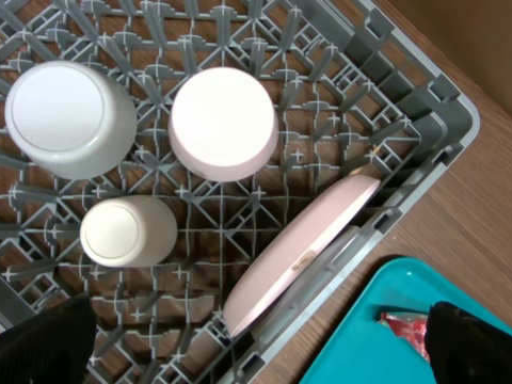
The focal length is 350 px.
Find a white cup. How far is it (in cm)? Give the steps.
Pixel: (70, 110)
Endpoints: (41, 166), (98, 72)
Span in the image = sqrt((98 - 41)^2 + (166 - 72)^2) = 110 px
Real span ≈ 10.2 cm
Depth = focal length * real span / span in the image = 350 * 10.2 / 110 = 32.5 cm
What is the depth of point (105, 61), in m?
0.42
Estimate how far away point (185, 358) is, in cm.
39.1
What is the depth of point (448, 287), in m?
0.42
